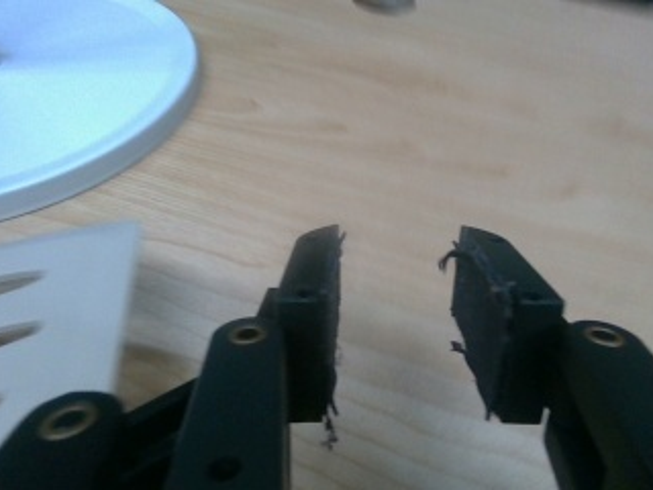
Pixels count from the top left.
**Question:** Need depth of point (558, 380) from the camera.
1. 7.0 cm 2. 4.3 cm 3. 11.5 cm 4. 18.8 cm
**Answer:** 1

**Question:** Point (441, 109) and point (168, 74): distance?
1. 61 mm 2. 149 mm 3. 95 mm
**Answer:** 2

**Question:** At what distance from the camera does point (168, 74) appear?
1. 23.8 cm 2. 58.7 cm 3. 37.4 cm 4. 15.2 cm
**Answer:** 1

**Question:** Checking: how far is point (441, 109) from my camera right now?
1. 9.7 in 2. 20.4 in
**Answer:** 1

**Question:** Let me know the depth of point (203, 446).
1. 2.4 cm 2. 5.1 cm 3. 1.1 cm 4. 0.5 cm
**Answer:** 2

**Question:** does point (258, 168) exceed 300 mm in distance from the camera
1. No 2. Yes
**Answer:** 1

